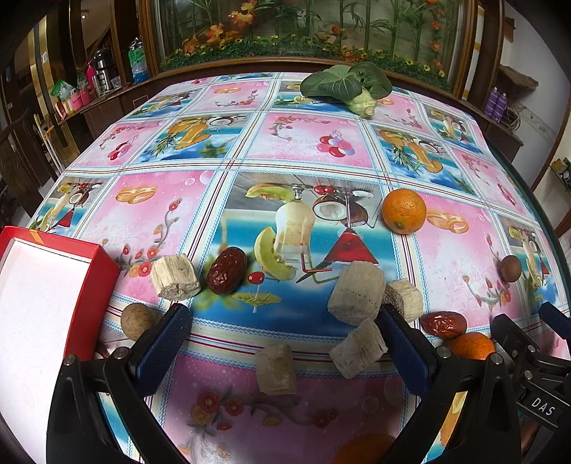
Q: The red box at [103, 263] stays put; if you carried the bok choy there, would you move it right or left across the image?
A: left
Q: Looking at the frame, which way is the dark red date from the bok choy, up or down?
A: down
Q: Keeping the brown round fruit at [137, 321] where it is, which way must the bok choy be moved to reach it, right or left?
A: left
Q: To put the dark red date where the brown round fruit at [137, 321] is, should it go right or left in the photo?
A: left
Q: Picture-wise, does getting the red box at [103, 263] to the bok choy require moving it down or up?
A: up
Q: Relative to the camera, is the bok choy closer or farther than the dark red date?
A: farther
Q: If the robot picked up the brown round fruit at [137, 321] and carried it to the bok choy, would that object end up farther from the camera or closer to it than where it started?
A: farther
